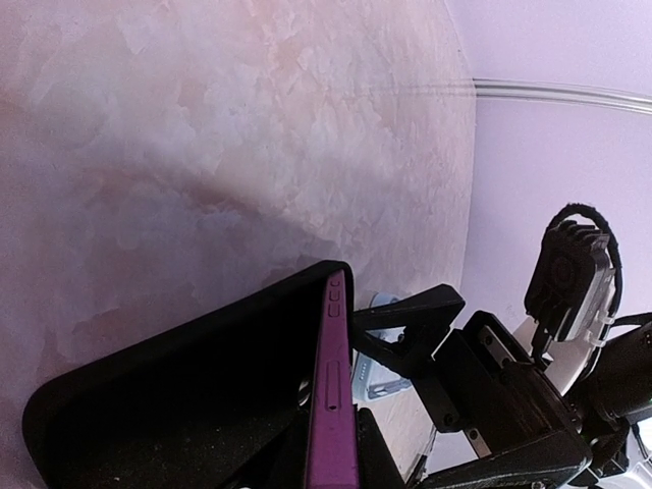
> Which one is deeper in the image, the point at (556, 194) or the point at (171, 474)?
point at (556, 194)
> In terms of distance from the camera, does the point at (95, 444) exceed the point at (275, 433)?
No.
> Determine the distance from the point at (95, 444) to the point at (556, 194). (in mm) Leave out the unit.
751
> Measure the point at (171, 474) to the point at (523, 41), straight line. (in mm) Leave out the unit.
644
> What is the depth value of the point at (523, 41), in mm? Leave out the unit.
449
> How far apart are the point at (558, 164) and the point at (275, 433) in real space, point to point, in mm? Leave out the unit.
707
